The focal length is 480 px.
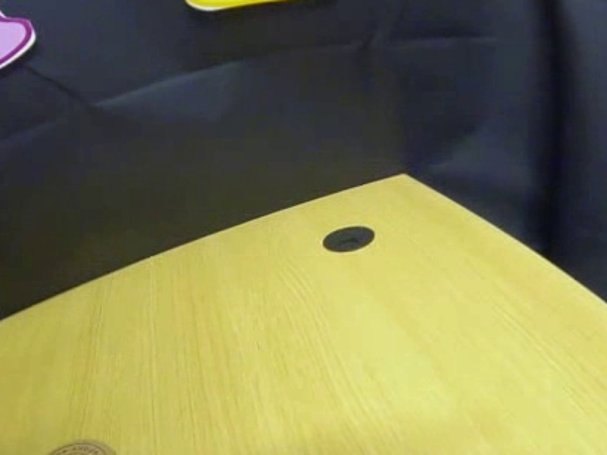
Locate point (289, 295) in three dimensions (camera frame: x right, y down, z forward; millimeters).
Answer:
(-12, 69, 424)

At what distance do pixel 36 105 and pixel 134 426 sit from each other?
1.250 ft

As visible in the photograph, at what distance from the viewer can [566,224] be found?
1.836ft

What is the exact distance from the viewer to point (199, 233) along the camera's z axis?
23.28 inches

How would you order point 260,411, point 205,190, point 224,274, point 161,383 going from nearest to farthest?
point 260,411 < point 161,383 < point 224,274 < point 205,190

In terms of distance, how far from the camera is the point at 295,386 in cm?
30.6

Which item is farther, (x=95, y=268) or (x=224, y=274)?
(x=95, y=268)

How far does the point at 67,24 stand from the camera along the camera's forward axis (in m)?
0.41

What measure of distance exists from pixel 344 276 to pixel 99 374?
0.24 meters

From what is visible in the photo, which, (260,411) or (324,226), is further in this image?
(324,226)

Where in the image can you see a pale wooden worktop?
(285, 427)

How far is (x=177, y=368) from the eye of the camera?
1.174 ft

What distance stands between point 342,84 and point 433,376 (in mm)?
399

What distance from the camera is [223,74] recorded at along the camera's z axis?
1.633 feet

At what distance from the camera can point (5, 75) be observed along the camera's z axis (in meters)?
0.40

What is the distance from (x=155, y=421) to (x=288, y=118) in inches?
15.76

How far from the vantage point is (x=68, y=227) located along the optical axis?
0.52m

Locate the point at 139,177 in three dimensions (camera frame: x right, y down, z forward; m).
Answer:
(-0.184, -0.073, 0.525)
